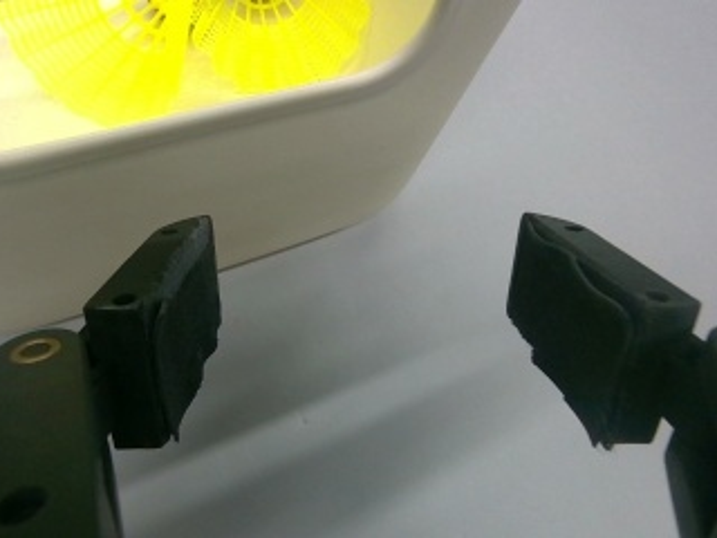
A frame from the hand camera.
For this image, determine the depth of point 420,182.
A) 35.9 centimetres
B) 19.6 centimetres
B) 19.6 centimetres
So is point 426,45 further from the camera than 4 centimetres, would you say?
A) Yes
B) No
A) Yes
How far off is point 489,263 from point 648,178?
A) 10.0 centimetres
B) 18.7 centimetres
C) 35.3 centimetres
A) 10.0 centimetres
